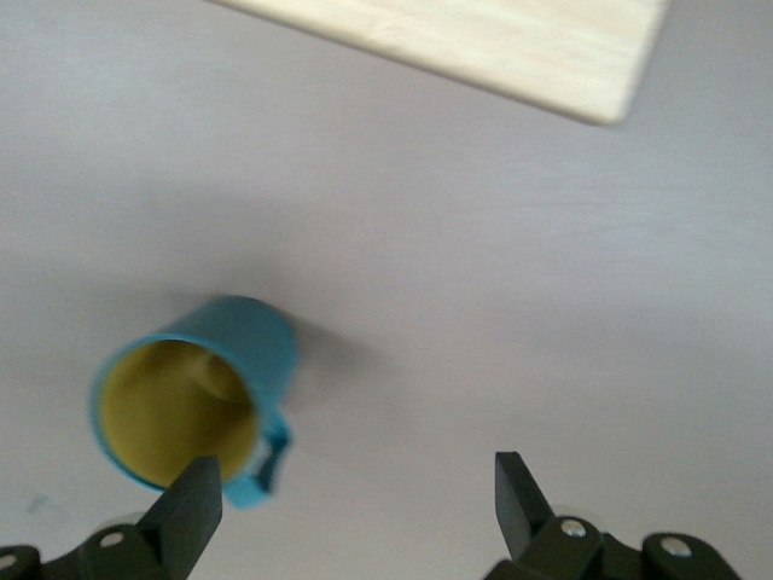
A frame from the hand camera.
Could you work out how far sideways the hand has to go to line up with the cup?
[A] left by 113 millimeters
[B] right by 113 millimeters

[A] left by 113 millimeters

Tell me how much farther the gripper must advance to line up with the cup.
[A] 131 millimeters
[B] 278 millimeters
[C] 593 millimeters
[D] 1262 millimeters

[A] 131 millimeters

